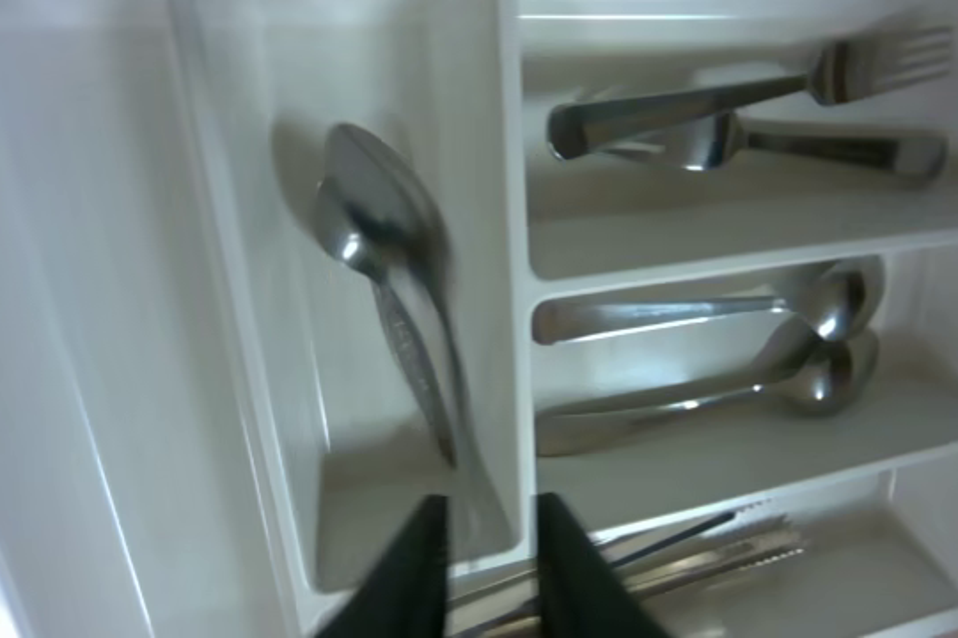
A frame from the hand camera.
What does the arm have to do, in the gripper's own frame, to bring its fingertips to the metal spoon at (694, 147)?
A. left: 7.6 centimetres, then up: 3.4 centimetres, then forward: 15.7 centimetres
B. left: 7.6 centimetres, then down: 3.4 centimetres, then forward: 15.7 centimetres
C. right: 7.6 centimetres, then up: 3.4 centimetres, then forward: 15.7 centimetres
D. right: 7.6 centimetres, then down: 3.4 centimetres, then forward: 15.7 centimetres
C
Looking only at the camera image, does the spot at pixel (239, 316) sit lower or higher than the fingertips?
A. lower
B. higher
B
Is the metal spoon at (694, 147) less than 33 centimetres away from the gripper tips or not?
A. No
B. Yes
B
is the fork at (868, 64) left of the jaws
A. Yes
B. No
B
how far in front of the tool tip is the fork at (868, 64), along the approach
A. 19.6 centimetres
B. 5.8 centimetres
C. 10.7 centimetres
A
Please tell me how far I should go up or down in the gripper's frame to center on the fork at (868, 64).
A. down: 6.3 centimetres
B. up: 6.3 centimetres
B
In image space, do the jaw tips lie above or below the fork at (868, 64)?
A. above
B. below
B
